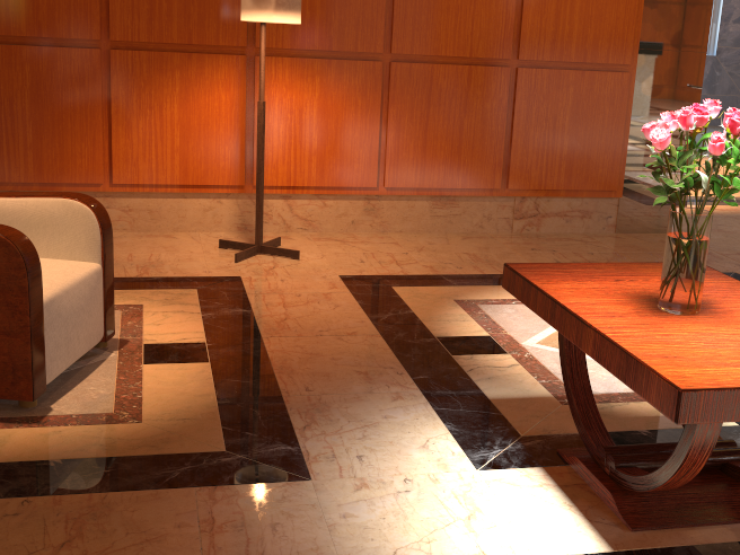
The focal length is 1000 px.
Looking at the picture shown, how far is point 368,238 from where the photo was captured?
6.04 meters

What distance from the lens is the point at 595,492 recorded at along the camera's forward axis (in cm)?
288

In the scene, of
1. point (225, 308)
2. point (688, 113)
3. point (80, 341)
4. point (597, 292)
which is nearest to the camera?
point (688, 113)

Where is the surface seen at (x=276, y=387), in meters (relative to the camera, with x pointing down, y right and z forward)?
(0.39, -0.33, 3.58)

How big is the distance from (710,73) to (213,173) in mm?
10697

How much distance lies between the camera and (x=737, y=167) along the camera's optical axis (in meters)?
2.78

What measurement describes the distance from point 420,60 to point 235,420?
3306 millimetres

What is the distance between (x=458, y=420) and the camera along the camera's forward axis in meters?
3.36

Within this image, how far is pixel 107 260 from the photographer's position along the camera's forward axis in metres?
3.80

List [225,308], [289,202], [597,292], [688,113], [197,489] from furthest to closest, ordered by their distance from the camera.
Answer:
[289,202]
[225,308]
[597,292]
[197,489]
[688,113]

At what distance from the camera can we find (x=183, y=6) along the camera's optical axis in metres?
5.60

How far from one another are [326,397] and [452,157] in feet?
9.74

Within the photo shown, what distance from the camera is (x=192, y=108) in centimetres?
575

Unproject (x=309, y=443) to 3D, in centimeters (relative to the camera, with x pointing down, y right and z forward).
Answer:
(52, -19, 312)

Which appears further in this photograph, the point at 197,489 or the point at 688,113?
the point at 197,489

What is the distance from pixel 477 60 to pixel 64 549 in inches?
170

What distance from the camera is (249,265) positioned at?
527 cm

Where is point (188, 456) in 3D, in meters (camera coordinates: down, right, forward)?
(0.53, -0.54, 3.00)

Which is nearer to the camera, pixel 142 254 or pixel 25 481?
pixel 25 481

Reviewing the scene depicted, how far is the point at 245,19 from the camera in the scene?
494 cm

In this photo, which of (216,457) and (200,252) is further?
(200,252)

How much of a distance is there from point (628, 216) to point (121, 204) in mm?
3229

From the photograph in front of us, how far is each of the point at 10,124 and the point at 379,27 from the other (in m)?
2.15
